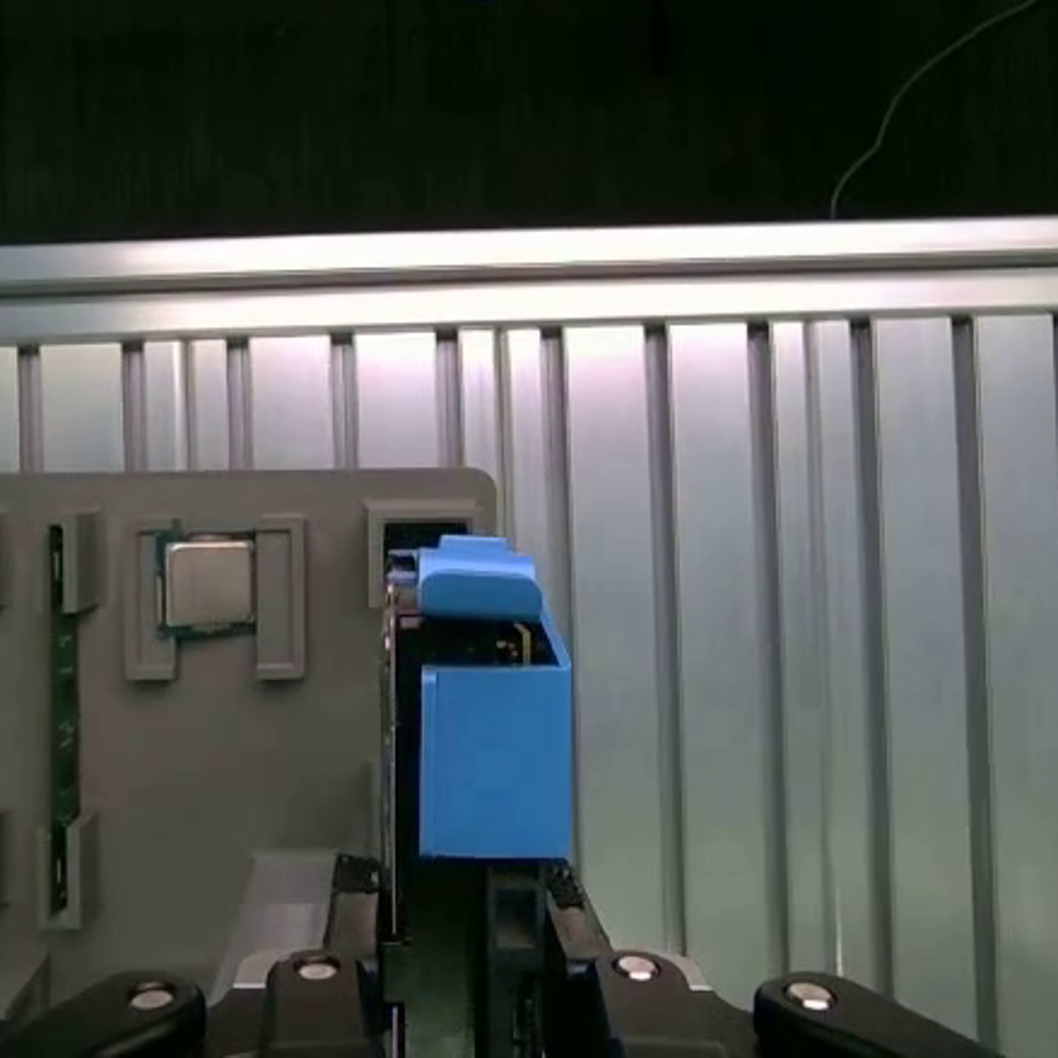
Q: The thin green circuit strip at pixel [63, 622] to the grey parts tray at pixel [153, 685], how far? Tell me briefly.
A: Best guess: 40mm.
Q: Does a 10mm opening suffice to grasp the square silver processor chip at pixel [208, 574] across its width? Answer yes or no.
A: No
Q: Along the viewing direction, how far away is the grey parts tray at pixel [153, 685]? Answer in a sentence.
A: It's about 350mm away.
